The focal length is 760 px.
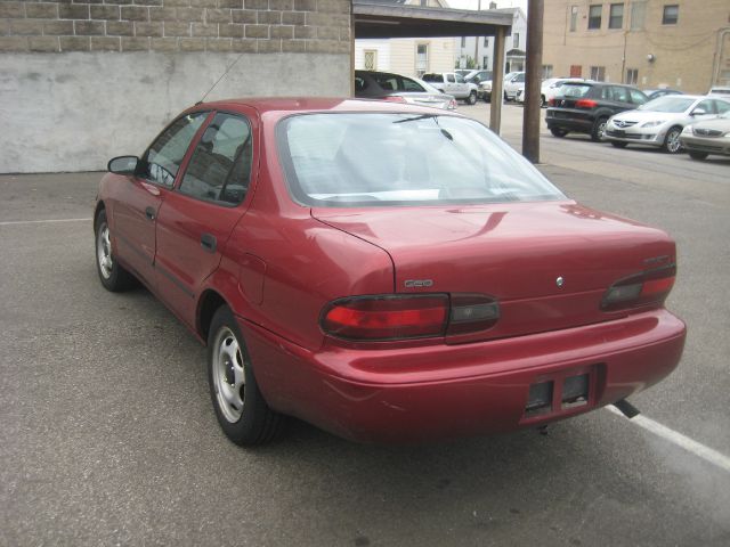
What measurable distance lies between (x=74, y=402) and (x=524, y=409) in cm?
236

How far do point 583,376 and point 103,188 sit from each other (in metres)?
4.04

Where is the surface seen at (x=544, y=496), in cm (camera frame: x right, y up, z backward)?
(75, -93, -315)

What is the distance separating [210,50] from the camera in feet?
42.9

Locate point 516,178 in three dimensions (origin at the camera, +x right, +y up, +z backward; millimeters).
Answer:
(769, 485, -3850)

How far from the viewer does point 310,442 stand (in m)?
3.55

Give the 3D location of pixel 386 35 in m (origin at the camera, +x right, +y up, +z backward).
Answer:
(0.62, 7.02, -22.33)

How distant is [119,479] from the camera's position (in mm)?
3164

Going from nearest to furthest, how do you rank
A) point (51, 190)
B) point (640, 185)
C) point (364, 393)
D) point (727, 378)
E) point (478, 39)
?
point (364, 393) → point (727, 378) → point (51, 190) → point (640, 185) → point (478, 39)

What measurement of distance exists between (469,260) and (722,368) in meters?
2.71

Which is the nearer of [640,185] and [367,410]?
[367,410]

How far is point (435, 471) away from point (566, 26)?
54293 millimetres

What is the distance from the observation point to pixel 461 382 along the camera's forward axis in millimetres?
2668

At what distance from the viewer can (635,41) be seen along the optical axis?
1911 inches

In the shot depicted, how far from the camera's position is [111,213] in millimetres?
5414

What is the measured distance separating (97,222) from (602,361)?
14.4 feet

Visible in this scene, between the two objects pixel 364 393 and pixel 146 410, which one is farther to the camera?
pixel 146 410

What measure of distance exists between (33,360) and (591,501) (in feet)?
10.5

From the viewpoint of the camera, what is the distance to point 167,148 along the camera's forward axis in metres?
4.70

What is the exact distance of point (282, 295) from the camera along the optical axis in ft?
9.60

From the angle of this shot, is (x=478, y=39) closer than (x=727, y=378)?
No

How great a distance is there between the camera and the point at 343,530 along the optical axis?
2875 millimetres

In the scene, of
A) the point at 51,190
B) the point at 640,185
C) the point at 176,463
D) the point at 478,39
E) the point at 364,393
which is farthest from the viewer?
the point at 478,39
